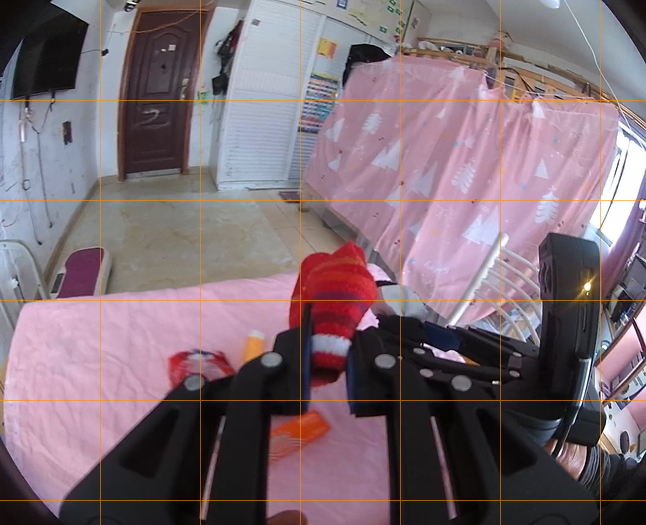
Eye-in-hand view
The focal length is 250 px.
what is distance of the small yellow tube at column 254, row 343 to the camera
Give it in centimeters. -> 23.5 cm.
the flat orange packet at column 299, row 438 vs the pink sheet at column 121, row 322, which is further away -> The pink sheet.
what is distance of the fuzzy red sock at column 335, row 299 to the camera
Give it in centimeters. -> 10.8 cm.
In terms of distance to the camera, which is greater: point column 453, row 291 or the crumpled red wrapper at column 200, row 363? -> Point column 453, row 291.
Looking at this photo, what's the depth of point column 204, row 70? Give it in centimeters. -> 186.2 cm.
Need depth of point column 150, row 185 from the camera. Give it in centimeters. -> 204.6 cm.
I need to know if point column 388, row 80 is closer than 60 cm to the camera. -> No.
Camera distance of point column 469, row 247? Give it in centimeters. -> 113.2 cm.
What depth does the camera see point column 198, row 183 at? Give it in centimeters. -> 230.5 cm.
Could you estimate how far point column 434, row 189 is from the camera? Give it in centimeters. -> 123.7 cm.
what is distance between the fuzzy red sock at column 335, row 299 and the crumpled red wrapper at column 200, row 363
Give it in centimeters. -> 15.4 cm.
